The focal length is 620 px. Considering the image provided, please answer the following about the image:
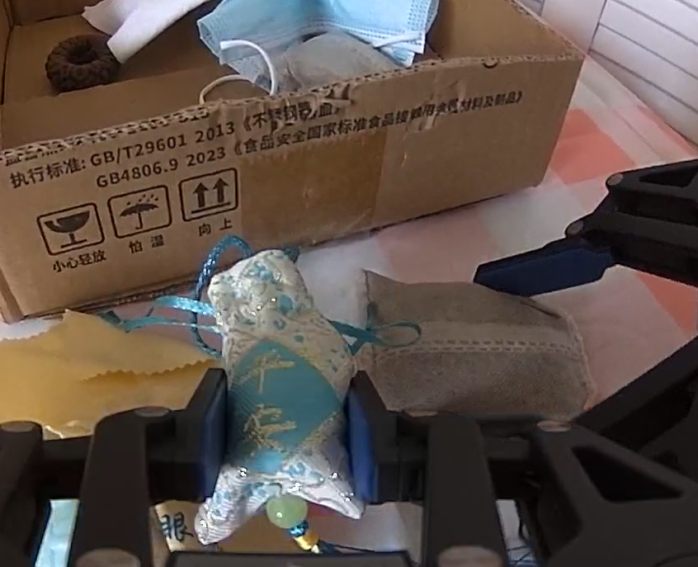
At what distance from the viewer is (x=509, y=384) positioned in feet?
0.671

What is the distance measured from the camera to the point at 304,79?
0.907 feet

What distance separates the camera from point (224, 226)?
0.716ft

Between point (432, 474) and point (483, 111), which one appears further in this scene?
point (483, 111)

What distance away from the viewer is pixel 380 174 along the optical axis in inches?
9.20

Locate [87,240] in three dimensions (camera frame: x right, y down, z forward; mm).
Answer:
(-88, -14, 194)

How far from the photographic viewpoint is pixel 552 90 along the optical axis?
0.788 feet

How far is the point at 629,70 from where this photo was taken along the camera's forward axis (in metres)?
0.440

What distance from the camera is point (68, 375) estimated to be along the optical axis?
192 millimetres

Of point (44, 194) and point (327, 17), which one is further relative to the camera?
point (327, 17)

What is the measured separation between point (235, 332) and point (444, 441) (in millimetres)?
69

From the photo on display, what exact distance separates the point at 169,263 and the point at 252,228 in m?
0.033

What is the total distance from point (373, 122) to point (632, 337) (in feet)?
0.469

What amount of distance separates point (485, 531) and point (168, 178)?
15.6 cm

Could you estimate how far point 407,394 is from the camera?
0.655 feet

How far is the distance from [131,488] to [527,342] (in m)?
0.170

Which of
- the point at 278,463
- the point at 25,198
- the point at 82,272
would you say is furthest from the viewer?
the point at 82,272

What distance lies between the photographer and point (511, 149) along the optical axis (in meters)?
0.258

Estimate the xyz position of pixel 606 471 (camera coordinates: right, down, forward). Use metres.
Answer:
(0.041, 0.030, 0.087)

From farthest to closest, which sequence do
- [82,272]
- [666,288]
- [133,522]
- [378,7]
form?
[378,7], [666,288], [82,272], [133,522]

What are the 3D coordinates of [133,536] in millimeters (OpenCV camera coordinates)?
(-25, 31, 66)

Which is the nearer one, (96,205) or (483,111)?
(96,205)

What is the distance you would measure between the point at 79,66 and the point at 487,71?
20.3cm
